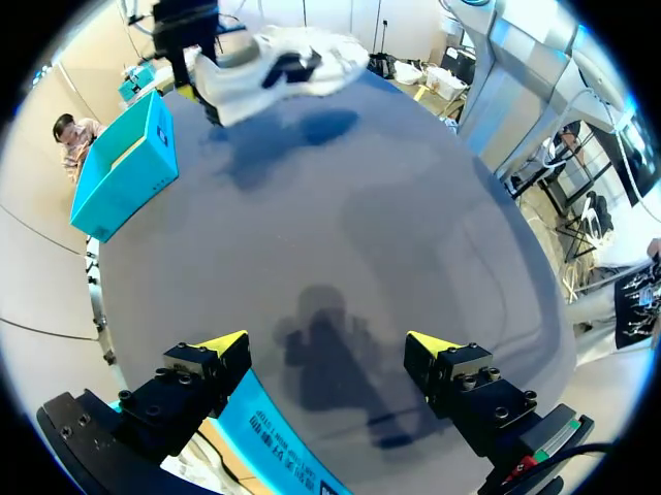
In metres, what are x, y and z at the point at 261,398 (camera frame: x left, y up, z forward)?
(0.094, -0.206, 0.246)

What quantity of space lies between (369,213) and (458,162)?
0.265 m

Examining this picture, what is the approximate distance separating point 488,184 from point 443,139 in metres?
0.149

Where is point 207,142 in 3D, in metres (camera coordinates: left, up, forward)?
(0.298, 0.267, 0.425)

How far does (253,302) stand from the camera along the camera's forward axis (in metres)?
0.313

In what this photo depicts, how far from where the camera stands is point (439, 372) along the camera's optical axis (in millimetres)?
69

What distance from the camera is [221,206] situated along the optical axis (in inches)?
14.40

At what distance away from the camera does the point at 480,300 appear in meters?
0.308

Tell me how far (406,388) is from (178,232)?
0.485 m

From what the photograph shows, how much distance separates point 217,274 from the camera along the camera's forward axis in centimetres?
32.6

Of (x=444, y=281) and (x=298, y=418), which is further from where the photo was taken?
(x=444, y=281)

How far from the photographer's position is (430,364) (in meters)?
0.078

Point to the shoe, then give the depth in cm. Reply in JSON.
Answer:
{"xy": [278, 67], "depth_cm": 20.8}

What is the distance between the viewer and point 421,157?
399mm

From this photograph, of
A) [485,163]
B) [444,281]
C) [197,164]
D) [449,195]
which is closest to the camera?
[444,281]

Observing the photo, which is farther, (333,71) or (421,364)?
(333,71)

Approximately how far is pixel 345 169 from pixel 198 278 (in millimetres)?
328

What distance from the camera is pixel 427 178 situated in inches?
15.01
